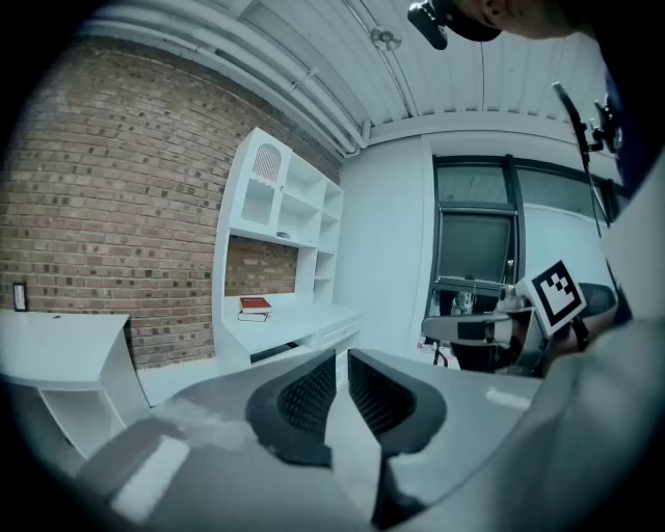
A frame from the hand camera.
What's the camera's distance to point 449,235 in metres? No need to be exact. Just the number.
1.4
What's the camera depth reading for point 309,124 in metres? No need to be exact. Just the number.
1.3
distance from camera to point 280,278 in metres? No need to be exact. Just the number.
1.4
